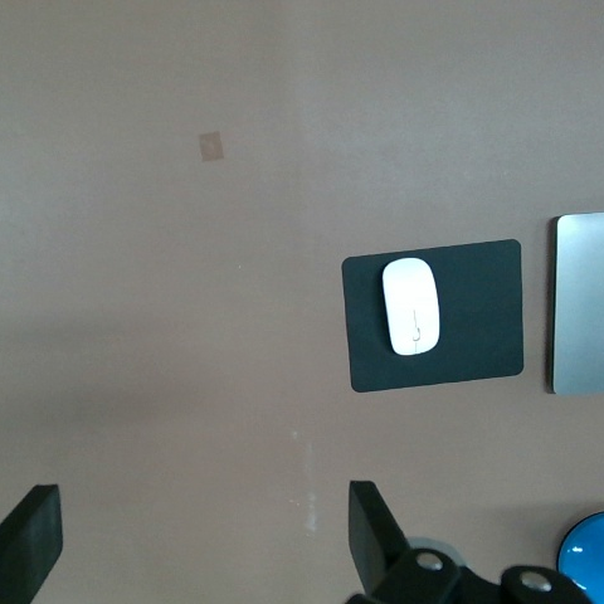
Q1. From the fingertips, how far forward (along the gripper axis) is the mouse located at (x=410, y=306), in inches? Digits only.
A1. 15.4

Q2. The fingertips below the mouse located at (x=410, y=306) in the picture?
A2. yes

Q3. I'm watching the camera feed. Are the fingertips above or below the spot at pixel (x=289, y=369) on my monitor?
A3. below

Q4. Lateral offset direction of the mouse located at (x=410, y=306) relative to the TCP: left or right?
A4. right

